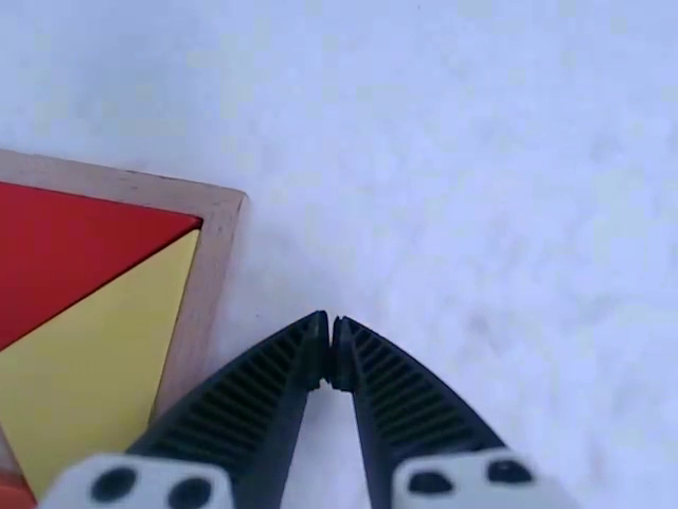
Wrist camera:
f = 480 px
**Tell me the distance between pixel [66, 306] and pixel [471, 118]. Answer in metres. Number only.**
0.130

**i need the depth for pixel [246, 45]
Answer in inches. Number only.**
6.0

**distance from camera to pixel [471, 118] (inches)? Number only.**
5.9

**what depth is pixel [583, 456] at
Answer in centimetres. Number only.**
13.1

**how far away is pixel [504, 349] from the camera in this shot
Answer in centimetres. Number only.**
13.6

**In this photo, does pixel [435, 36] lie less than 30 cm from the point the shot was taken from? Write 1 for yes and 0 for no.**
1

